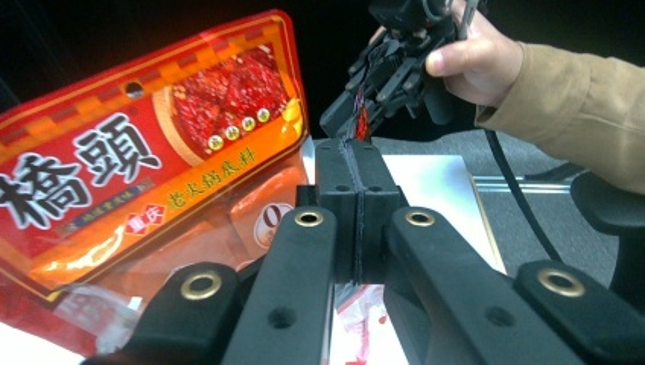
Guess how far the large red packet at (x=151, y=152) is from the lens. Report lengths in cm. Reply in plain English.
The large red packet at (x=151, y=152) appears at a camera distance of 17.4 cm.
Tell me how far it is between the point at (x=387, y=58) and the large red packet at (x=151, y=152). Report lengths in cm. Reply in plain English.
The estimated distance from the large red packet at (x=151, y=152) to the point at (x=387, y=58) is 21.5 cm.
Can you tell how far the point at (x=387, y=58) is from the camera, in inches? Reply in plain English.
Relative to the camera, the point at (x=387, y=58) sits at a depth of 11.7 in.
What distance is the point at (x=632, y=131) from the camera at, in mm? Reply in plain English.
From the viewpoint of this photo, the point at (x=632, y=131) is 299 mm away.
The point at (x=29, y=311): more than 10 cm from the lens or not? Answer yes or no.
Yes.
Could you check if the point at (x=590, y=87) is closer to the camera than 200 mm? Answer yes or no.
No.
